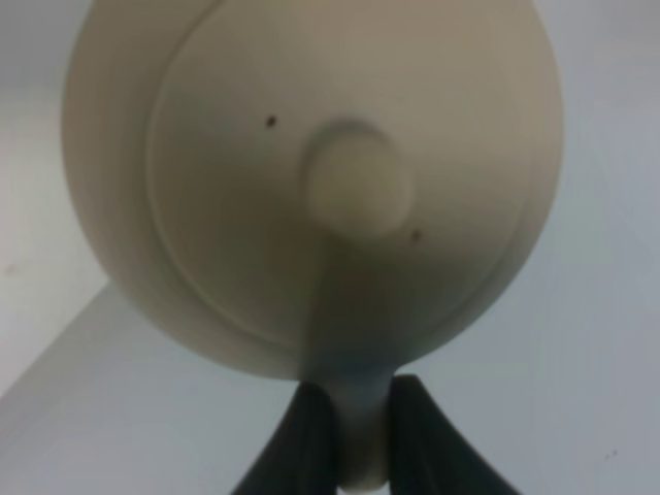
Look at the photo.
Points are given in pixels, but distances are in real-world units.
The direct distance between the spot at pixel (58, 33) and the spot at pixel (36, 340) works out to twenty-two centimetres.
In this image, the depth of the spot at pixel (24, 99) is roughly twenty centimetres.
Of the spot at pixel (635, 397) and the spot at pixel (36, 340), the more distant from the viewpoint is the spot at pixel (36, 340).
